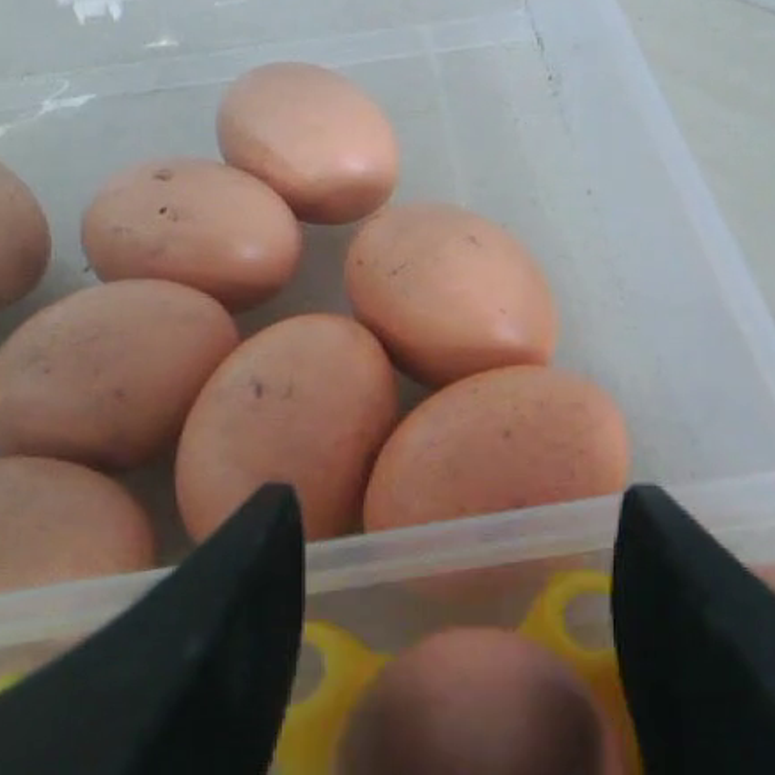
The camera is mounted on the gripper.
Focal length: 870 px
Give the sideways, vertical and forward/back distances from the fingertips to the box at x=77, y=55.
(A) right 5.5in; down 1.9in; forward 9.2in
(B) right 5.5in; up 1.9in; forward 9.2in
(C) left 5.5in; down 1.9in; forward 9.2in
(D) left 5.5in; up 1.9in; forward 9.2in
D
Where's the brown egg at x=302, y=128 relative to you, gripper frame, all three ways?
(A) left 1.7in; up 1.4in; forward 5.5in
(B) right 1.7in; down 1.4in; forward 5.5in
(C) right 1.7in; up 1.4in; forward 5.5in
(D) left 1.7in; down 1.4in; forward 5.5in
A
